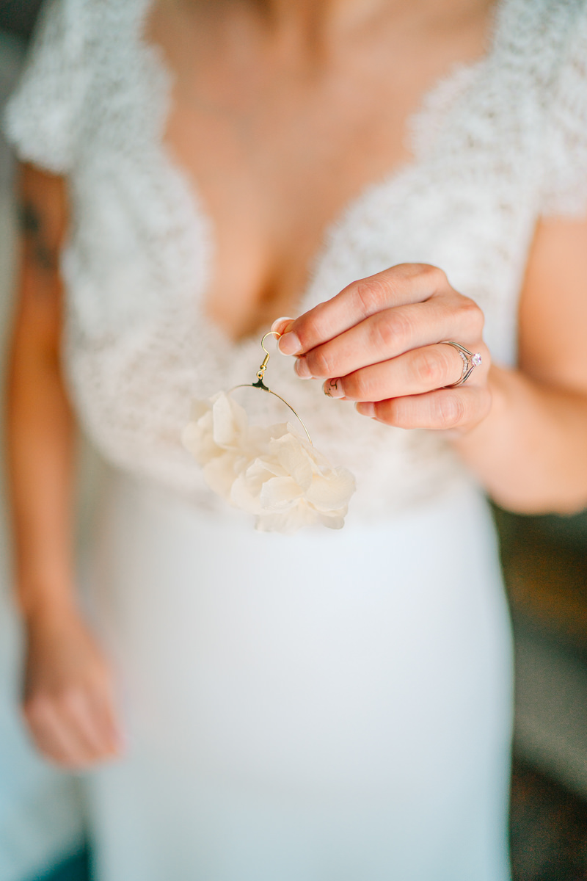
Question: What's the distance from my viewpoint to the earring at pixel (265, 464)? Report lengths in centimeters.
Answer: Around 26.2 cm

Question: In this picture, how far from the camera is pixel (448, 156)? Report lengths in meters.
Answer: Around 0.381 m

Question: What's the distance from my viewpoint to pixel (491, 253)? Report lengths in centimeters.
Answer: Around 37.8 cm

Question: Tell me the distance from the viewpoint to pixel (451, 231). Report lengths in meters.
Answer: Around 0.376 m

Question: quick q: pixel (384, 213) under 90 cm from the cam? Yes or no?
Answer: Yes

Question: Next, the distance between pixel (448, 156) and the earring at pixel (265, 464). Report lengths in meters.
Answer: Around 0.207 m

